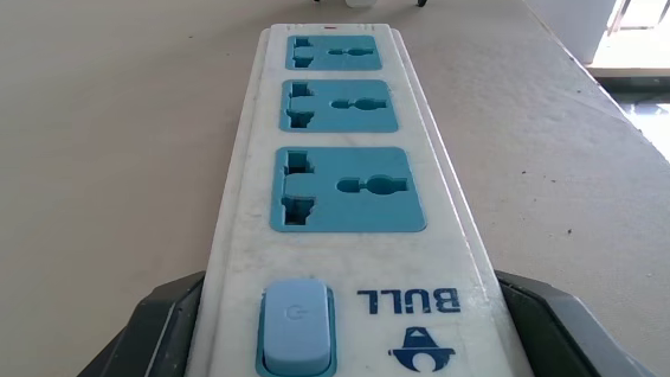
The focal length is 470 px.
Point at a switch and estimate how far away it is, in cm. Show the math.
Pixel: (297, 342)
Edges: (262, 328), (330, 328)
Size in pixels = 330 − 262 = 68 px
True size ≈ 1.1 cm
Depth = focal length × true size / size in pixels = 470 × 1.1 / 68 = 7.6 cm
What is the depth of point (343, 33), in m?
0.181
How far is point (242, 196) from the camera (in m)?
0.107
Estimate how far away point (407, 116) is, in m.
0.131
